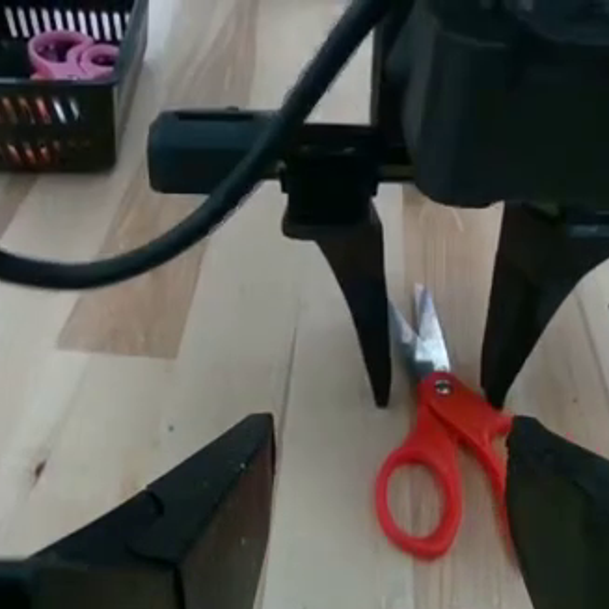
The gripper-frame move from the fingertips to the pink scissors at (69, 56) is 6.3 inches to the left, 3.4 inches up and 11.2 inches forward.
